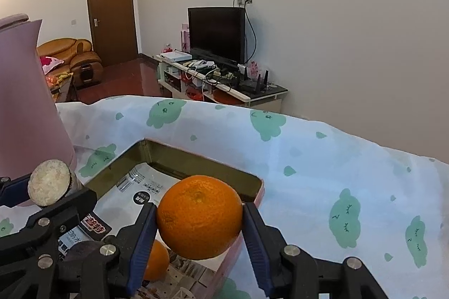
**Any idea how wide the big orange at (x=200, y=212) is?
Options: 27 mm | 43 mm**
43 mm

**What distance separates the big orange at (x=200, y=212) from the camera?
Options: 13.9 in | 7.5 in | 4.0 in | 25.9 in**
4.0 in

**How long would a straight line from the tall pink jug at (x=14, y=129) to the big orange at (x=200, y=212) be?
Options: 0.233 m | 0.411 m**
0.233 m

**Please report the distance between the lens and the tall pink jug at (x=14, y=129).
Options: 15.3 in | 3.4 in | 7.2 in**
7.2 in

